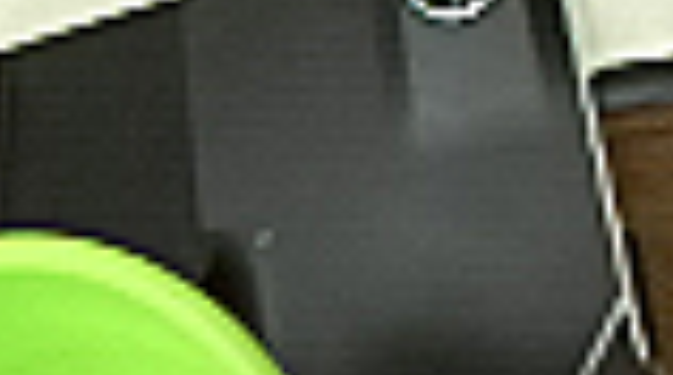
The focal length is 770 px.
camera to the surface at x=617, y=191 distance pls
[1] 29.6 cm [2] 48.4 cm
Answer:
[2] 48.4 cm
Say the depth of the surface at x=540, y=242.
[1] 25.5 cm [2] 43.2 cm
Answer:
[2] 43.2 cm
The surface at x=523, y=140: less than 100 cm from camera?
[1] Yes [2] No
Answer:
[1] Yes
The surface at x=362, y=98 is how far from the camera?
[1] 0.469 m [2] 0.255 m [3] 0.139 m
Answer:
[1] 0.469 m
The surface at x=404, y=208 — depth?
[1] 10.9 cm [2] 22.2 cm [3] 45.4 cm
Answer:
[3] 45.4 cm
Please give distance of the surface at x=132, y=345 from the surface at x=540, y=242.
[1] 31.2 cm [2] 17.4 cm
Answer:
[1] 31.2 cm
